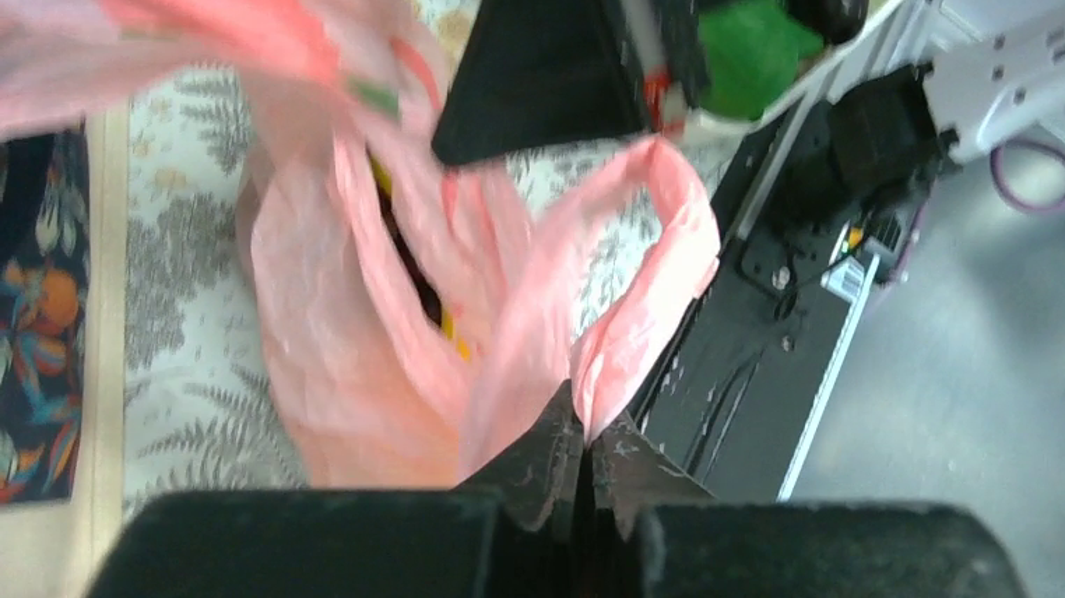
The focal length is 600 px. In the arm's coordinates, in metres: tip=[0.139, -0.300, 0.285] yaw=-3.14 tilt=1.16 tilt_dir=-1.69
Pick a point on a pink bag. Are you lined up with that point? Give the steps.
Pink bag: at (401, 414)
Spot straight below the gripper: (586, 392)
Offset right in the picture ≈ -0.046 m
Offset up in the picture ≈ 0.003 m
Picture right, in the arm's axes = (cos(yaw), sin(yaw)) = (cos(-3.14), sin(-3.14)) = (-1.000, -0.002)
Picture up, in the arm's axes = (-sin(yaw), cos(yaw)) = (0.002, -1.000)
Move = offset right · picture right + offset up · picture up = -0.046 · (-1.000, -0.002) + 0.003 · (0.002, -1.000) = (0.046, -0.003) m
Goal = tip + move = (0.139, -0.300) + (0.046, -0.003) = (0.185, -0.303) m
Distance to move = √(0.046² + (-0.003)²) = 0.046 m
Lined up (within 0.02 m)? 0.046 ≥ 0.02, so no
